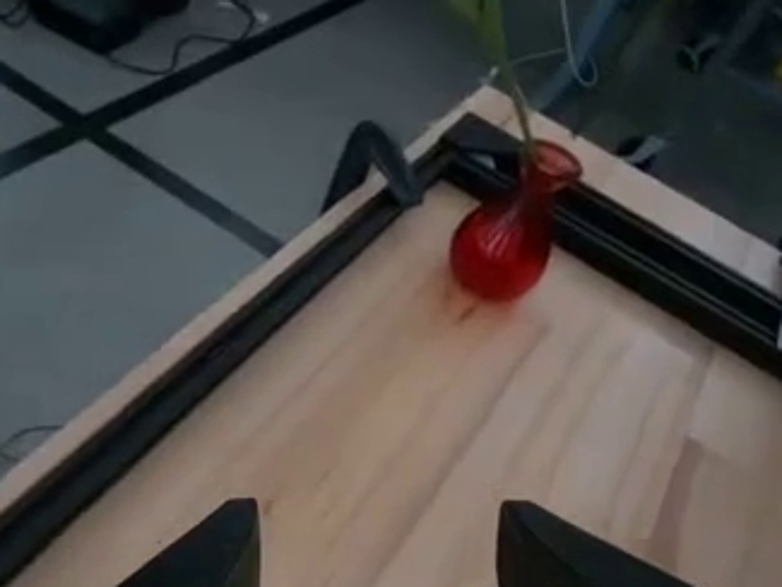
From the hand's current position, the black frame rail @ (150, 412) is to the left.
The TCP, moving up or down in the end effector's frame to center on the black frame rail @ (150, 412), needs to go 8.6 cm down.
